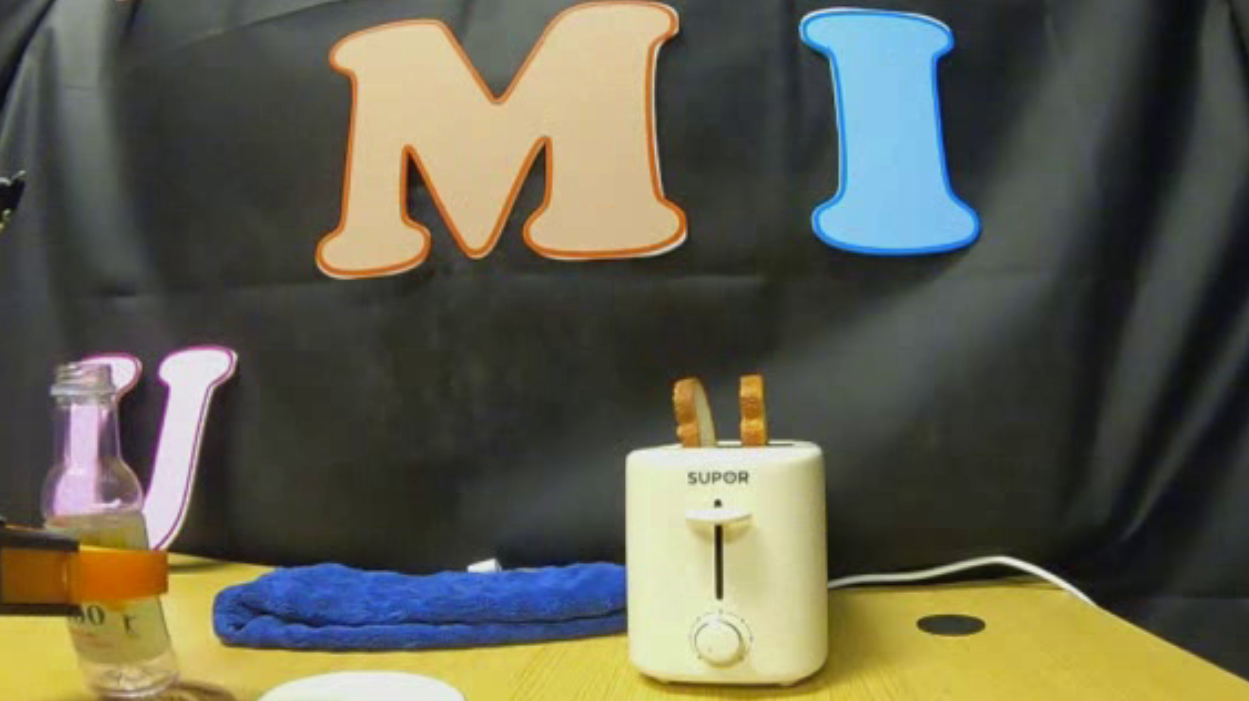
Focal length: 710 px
Tell me if the white toaster at (726, 506) would slide into a 7 centimeters opening without touching the sides. (yes/no)
=> No
Let me know the depth of the white toaster at (726, 506). Measure in centimeters. Round it. Just the number.
=> 42
